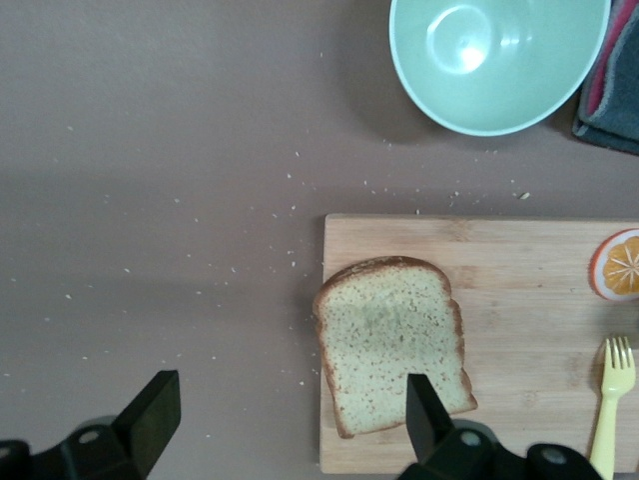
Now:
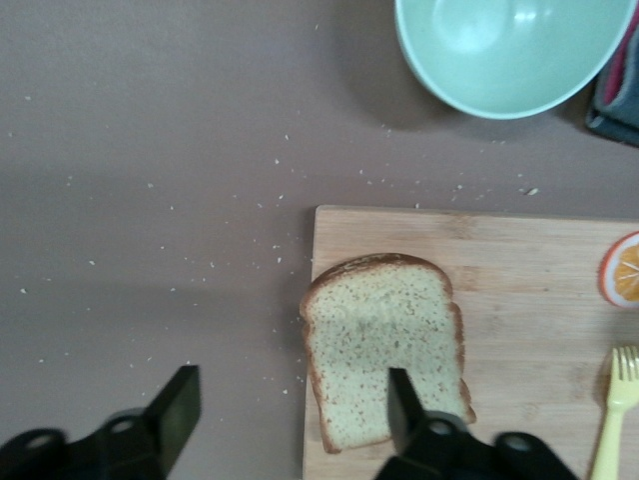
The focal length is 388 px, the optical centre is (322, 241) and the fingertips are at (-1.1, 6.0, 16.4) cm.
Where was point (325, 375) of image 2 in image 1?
[338, 367]
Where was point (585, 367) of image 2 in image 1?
[580, 357]
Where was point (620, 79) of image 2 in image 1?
[601, 92]
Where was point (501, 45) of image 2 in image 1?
[490, 65]
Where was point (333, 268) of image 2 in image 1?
[342, 271]
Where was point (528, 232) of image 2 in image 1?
[521, 233]
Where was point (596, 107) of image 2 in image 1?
[580, 118]
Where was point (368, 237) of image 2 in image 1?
[374, 242]
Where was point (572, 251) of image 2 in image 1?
[563, 250]
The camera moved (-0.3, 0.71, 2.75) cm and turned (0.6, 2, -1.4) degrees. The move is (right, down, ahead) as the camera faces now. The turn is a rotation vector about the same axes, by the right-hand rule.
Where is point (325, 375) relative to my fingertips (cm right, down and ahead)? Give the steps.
Match in image 1: (338, 367)
Lens distortion: small
Corrected for the turn = (338, 367) rotated by (-0.6, -2, 1.4) degrees = (321, 372)
Disparity in x = 321 - 325 = -4 px, too small to triangulate
Estimated depth ≈ 26.7 cm
Right of the camera = (x - centre x) · depth / focal length = (325 - 322) · 26.7 / 388 = 0.2 cm
Down from the camera = (y - centre y) · depth / focal length = (375 - 241) · 26.7 / 388 = 9.2 cm
From the fingertips = (right, down, depth) - fingertips = (0.2, 9.2, 26.7) - (-1.1, 6.0, 16.4) = (1.3, 3.2, 10.3) cm
Would closing now pinch that exact spot? no
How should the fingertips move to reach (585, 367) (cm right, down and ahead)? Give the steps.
Match in image 1: (580, 357)
Lens distortion: small
Corrected for the turn = (580, 357) rotated by (-0.6, -2, 1.4) degrees = (559, 365)
Disparity in x = 559 - 585 = -26 px
Pixels from centre = 559 - 322 = 237 px
Depth = (focal length · move right - pixels from centre · move ahead) / disparity = (388 · (-0.3) - 237 · 2.75) / (-26) = (-116.4 - 651.75) / (-26) = -768.15 / (-26) = 29.5 cm
Right of the camera ≈ 20.3 cm
Down from the camera ≈ 9.7 cm
From the fingertips = (right, down, depth) - fingertips = (20.3, 9.7, 29.5) - (-1.1, 6.0, 16.4) = (21.4, 3.7, 13.1) cm
Would closing now pinch that exact spot? no
